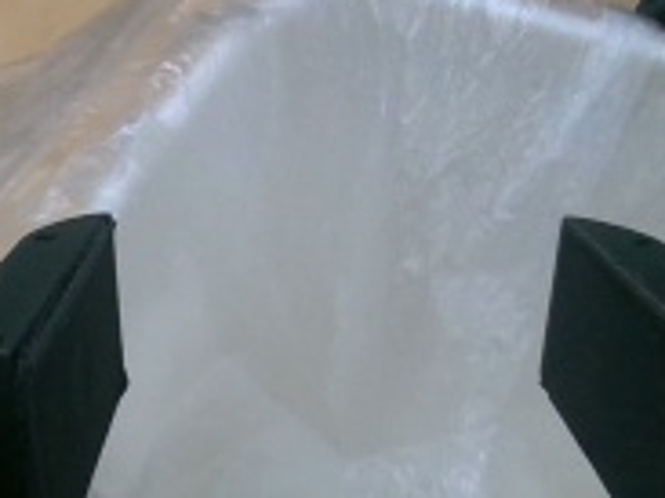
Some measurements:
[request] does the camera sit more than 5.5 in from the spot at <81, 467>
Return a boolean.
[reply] False
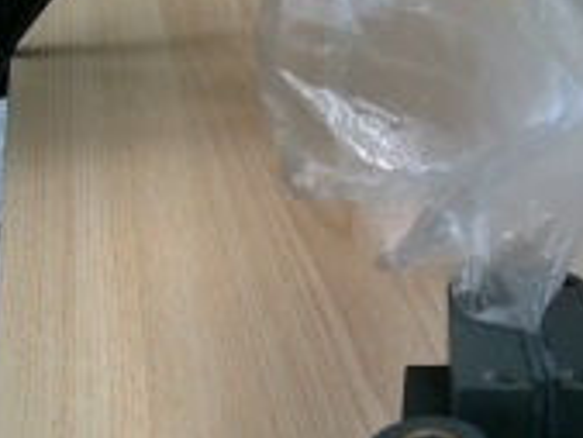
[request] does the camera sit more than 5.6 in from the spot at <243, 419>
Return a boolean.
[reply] True
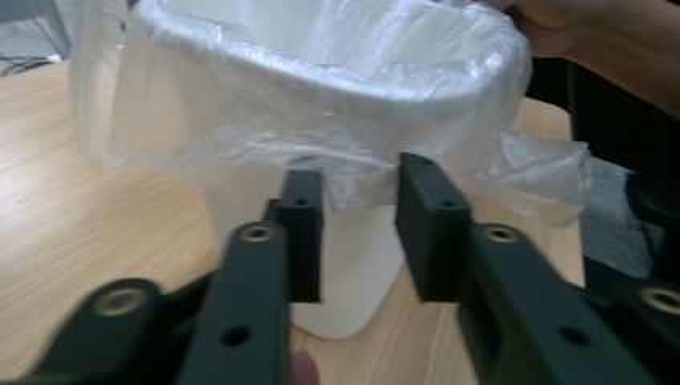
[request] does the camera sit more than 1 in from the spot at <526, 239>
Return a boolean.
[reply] True
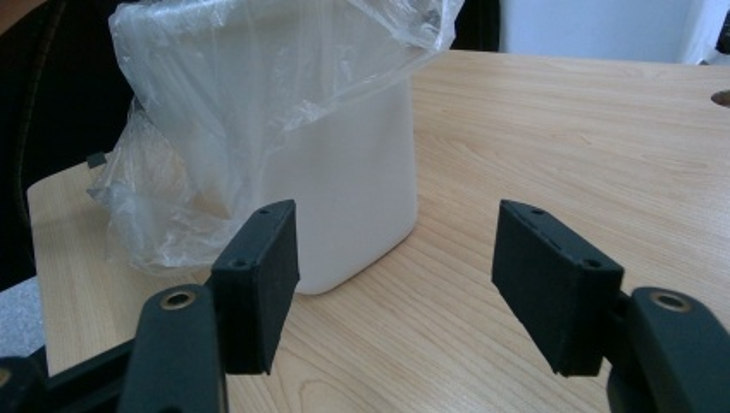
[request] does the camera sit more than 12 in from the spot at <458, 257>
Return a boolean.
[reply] False
